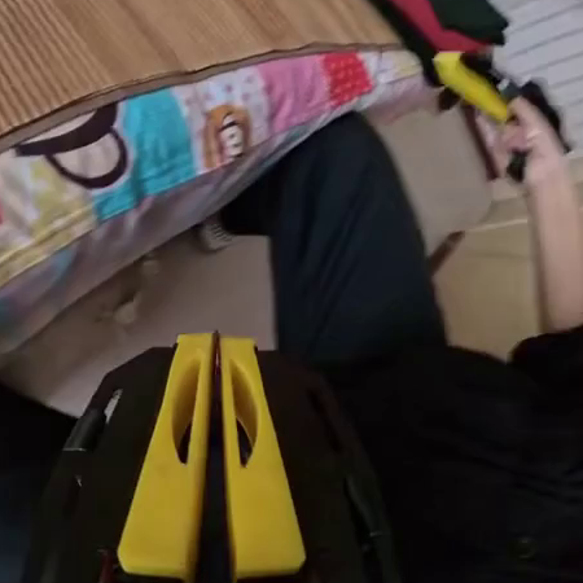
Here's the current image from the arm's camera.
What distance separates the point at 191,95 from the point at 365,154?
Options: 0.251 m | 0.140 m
0.251 m
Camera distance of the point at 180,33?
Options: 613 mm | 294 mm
294 mm
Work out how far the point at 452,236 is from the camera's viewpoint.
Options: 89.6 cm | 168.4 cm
168.4 cm
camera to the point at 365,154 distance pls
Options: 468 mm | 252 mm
468 mm
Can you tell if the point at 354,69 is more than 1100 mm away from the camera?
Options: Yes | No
No
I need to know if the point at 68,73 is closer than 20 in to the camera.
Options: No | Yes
Yes
